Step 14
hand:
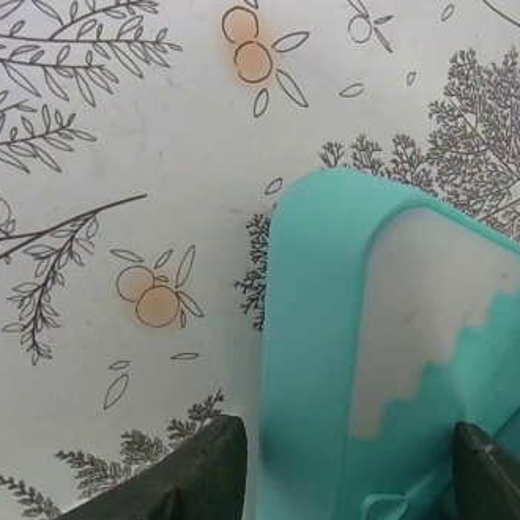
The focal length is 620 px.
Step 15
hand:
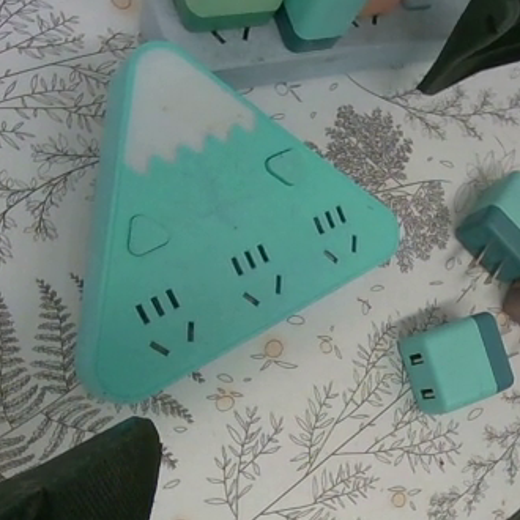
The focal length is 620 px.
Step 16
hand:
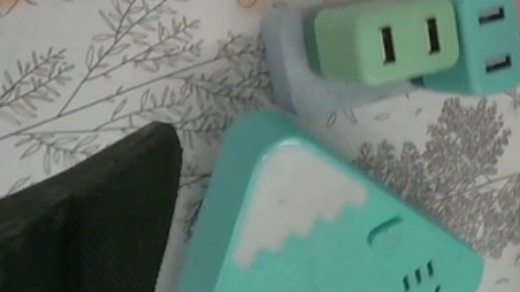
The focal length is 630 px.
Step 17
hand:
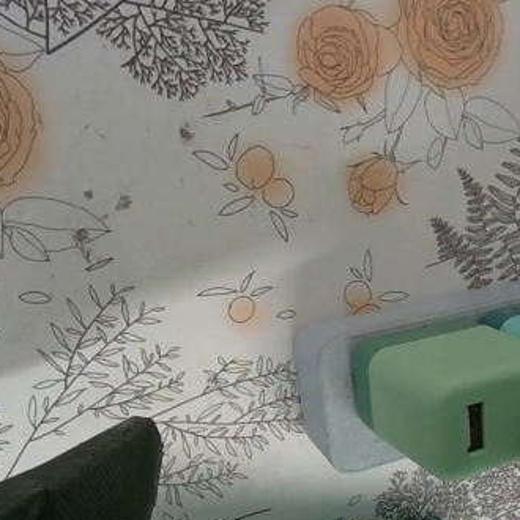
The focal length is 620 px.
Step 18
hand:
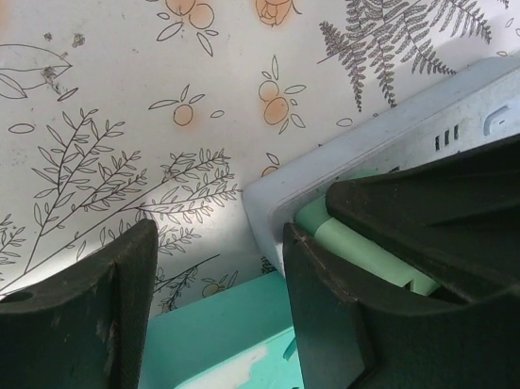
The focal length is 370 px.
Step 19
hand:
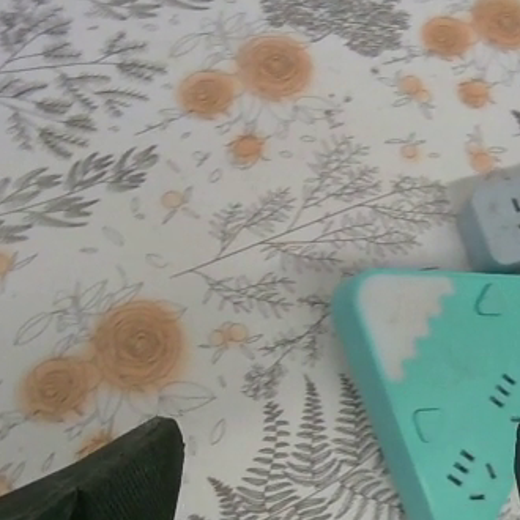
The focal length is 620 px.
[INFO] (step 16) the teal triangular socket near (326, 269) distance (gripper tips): 11.1 cm
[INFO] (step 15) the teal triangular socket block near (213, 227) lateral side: Left
